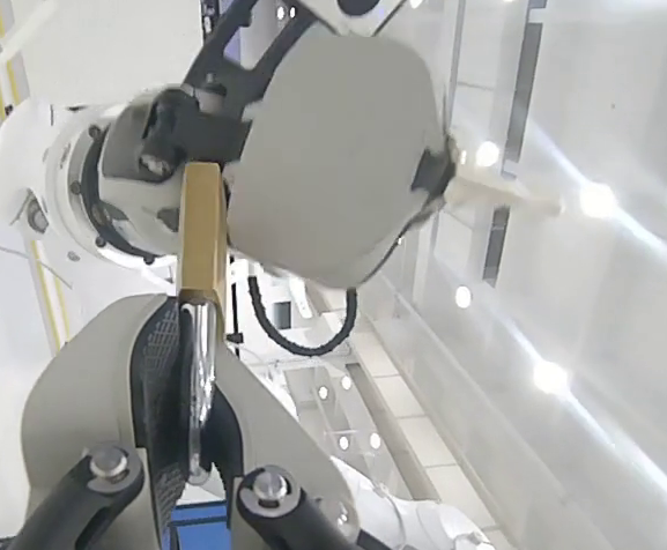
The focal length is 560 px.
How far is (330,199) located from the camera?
0.455ft

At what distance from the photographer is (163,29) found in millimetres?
2959

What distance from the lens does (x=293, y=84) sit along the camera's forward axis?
14.4cm

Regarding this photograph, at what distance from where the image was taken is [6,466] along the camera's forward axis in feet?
8.062

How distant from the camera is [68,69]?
2.918 meters

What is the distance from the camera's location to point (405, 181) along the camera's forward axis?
0.130m

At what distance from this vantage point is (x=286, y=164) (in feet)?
0.467
